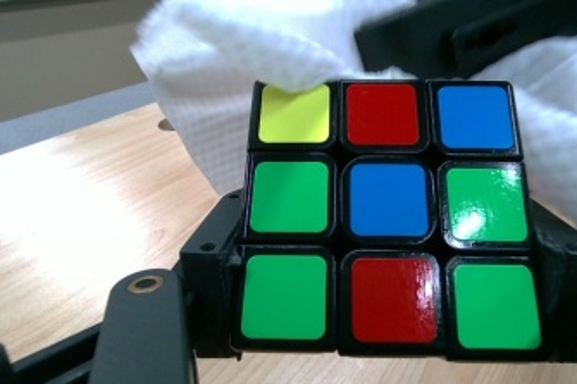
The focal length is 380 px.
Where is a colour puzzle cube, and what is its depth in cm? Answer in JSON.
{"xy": [388, 271], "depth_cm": 7.6}
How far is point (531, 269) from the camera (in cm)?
7.6
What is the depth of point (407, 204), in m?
0.08
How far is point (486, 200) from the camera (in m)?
0.08
